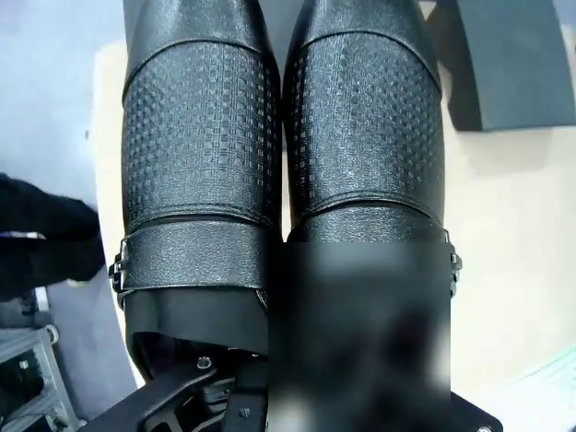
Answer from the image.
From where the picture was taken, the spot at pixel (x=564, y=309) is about 399 mm away.
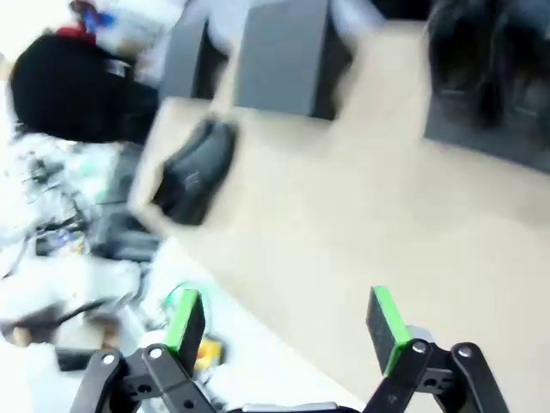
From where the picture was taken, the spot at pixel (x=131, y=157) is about 1769 mm away.
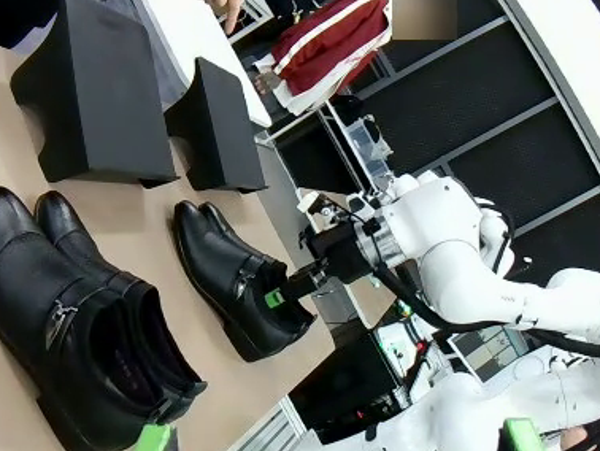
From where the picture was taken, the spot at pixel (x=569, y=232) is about 4395 mm away.
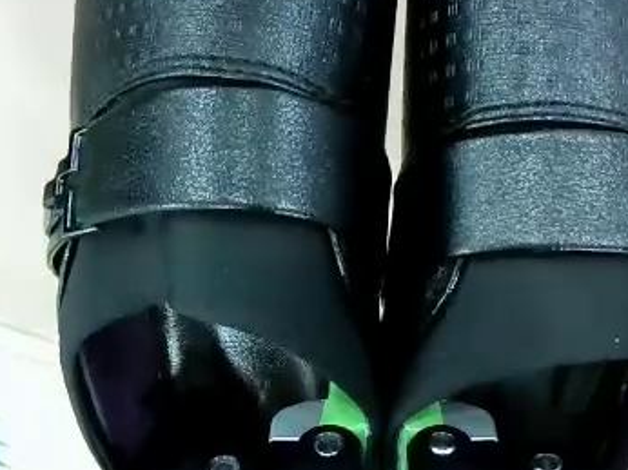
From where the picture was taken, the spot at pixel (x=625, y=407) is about 115 mm away.
